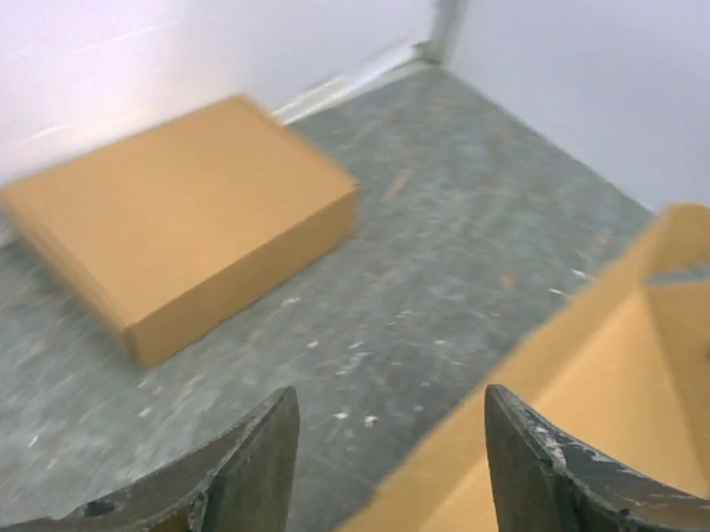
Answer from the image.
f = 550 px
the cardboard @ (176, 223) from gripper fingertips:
38 cm
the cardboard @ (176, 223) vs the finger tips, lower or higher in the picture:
higher
